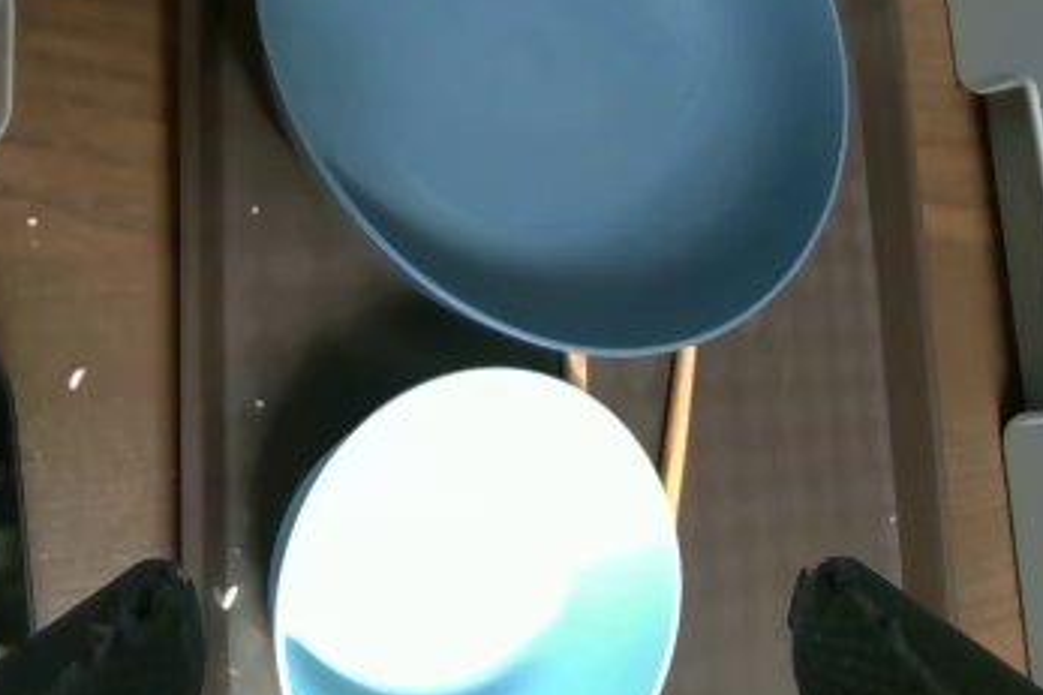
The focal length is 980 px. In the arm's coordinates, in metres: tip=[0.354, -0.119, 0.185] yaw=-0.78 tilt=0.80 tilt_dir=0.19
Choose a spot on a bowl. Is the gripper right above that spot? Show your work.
Bowl: pixel (473, 570)
Where the gripper would land: (125, 501)
Gap right in the image ~ 0.100 m
Gap up in the image ~ -0.022 m
Image right, in the arm's axes = (cos(yaw), sin(yaw)) = (cos(-0.78), sin(-0.78)) = (0.711, -0.703)
Image up, in the arm's axes = (-sin(yaw), cos(yaw)) = (0.703, 0.711)
Move = gap right * image right + gap up * image up = 0.100 * (0.711, -0.703) + (-0.022) * (0.703, 0.711) = (0.056, -0.086) m
Target = tip + move = (0.354, -0.119) + (0.056, -0.086) = (0.410, -0.205) m
Distance to move = sqrt(0.056**2 + (-0.086)**2) = 0.103 m
Lined up (within 0.02 m)? 0.103 >= 0.02, so no
